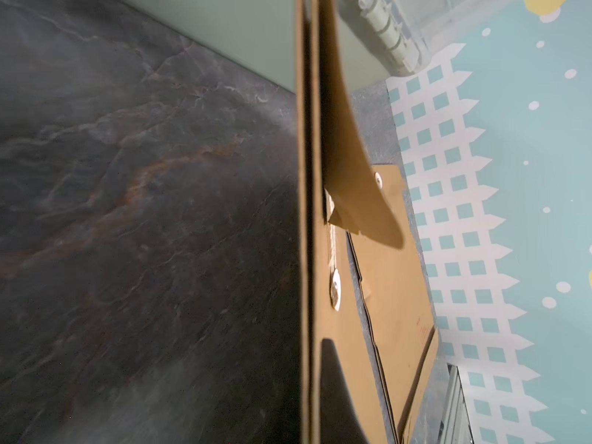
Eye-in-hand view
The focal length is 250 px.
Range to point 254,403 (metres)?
0.162 m
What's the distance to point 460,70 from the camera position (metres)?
0.514 m
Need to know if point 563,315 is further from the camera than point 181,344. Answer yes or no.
Yes
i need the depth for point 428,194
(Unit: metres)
0.579 m
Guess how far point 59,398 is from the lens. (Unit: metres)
0.102 m
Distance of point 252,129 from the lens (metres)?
0.199 m
